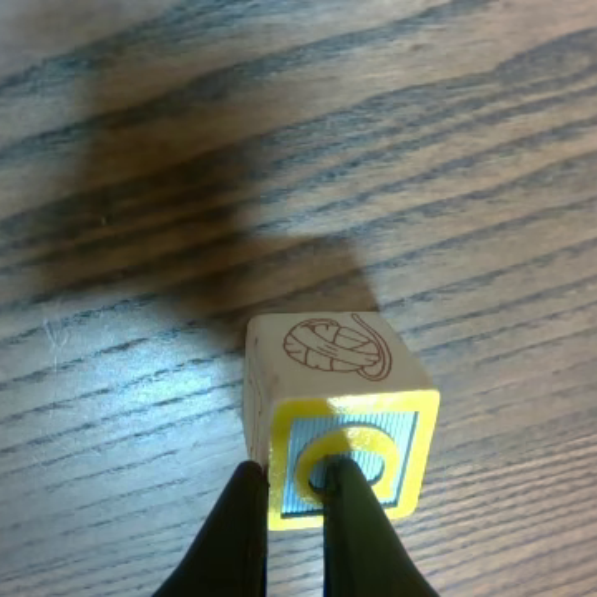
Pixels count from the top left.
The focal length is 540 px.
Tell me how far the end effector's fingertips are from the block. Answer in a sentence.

Distance is 2.2 centimeters.

